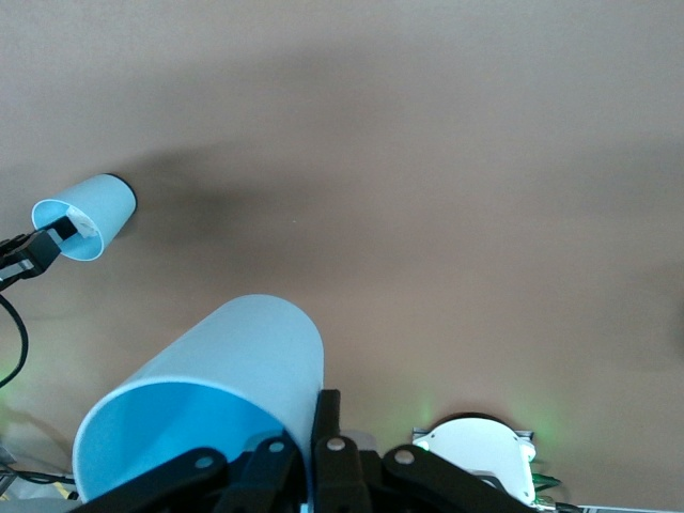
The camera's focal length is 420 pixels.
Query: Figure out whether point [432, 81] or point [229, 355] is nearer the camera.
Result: point [229, 355]
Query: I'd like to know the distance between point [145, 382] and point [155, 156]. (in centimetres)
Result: 41.3 cm
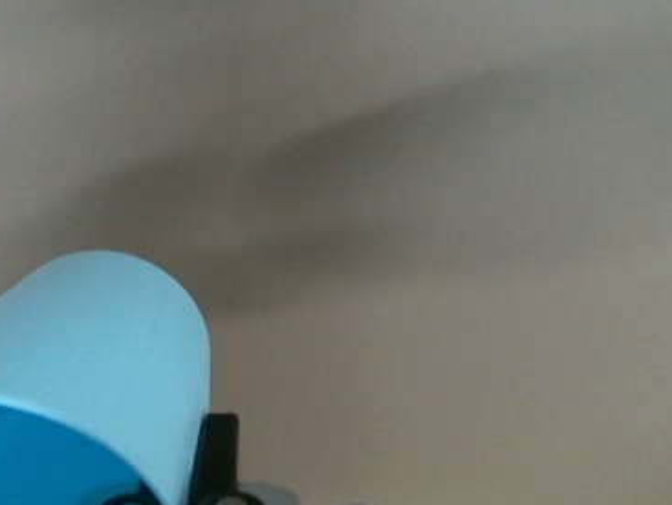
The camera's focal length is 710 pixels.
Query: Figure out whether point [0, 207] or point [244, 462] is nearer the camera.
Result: point [0, 207]
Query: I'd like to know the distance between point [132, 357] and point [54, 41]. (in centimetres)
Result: 15.1 cm
